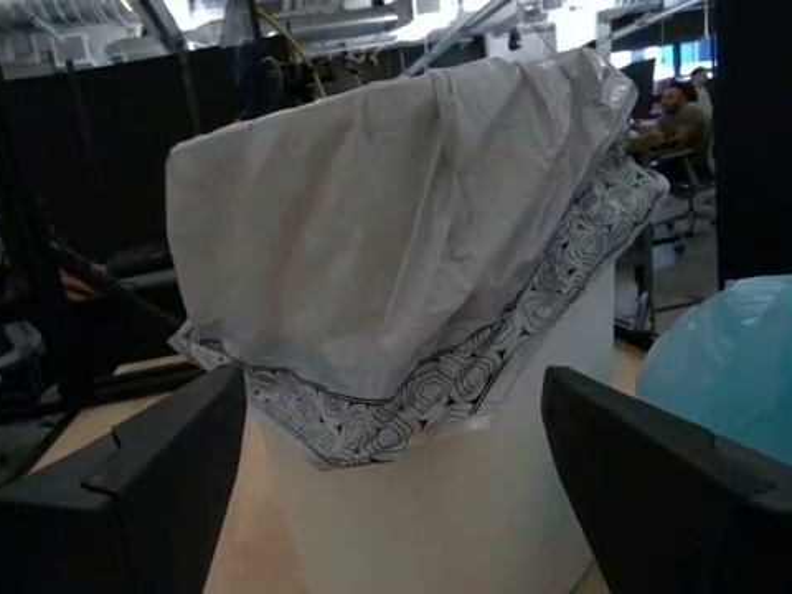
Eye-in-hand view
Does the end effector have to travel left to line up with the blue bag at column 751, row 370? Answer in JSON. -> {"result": false}
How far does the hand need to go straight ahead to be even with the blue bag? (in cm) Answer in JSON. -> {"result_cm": 14.1}
